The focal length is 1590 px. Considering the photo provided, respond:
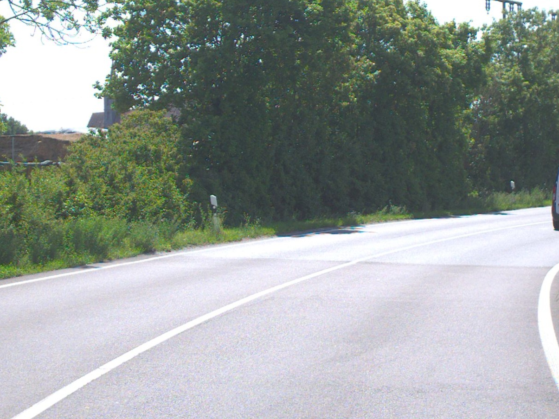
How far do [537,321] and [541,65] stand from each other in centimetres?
5106

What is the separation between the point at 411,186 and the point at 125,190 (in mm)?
20325

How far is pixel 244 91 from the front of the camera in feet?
137

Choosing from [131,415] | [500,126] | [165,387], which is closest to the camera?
[131,415]

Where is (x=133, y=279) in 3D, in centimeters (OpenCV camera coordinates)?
(-206, 99, 2244)

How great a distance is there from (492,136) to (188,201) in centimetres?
2903

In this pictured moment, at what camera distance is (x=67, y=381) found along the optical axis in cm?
1167

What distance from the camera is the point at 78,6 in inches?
1202

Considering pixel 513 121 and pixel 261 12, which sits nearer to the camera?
pixel 261 12

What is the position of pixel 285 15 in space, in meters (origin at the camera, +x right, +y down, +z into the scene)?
(0.15, -4.97, 40.89)

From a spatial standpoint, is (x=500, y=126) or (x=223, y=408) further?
(x=500, y=126)

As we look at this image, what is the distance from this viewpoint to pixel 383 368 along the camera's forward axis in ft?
42.1

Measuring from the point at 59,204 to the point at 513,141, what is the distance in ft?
118

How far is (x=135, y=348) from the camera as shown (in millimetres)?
13947

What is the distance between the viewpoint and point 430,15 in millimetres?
54870

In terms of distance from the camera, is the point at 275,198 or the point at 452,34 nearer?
the point at 275,198

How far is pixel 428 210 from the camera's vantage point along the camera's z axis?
4951 centimetres

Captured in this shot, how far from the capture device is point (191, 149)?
38.6 meters

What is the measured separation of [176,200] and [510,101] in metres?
34.4

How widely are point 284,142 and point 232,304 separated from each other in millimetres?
25921

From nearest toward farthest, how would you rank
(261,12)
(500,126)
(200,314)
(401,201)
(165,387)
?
(165,387)
(200,314)
(261,12)
(401,201)
(500,126)

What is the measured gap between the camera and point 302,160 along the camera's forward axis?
45063 millimetres

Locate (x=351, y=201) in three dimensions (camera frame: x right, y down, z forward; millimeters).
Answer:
(2217, -253, 48721)
